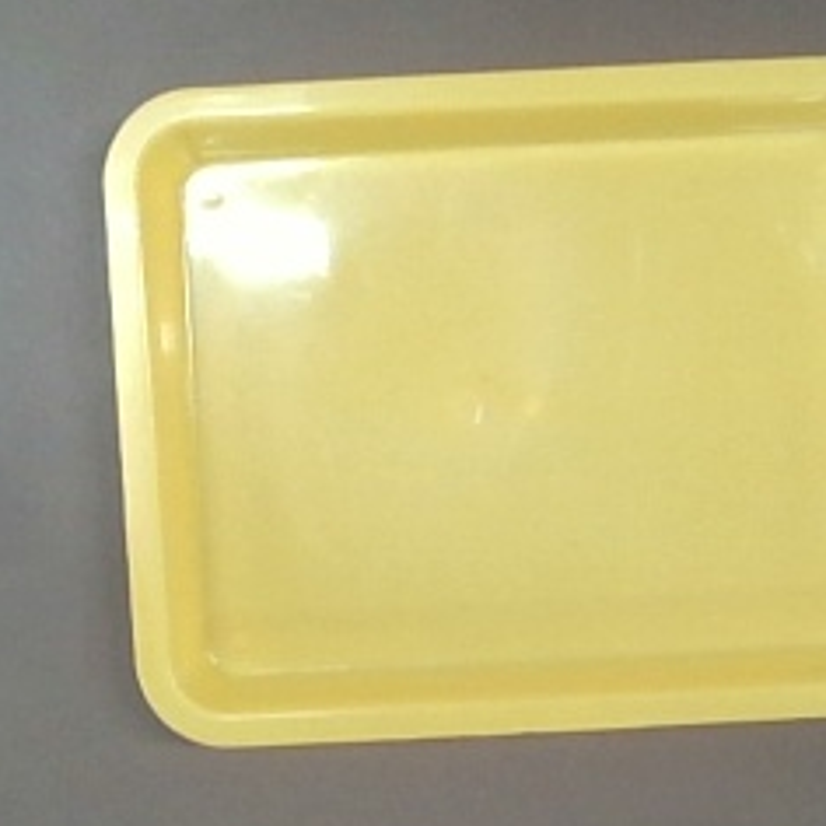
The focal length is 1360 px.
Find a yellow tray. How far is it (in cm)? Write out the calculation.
Location: (537, 376)
Endpoints: (517, 76), (550, 729)
Size in the image = sqrt((550 - 517)^2 + (729 - 76)^2) = 654 px
True size ≈ 26.5 cm
Depth = focal length * true size / size in the image = 1360 * 26.5 / 654 = 55.1 cm
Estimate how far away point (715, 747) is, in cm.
58.0
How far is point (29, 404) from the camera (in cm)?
57.3
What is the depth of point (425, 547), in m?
0.576
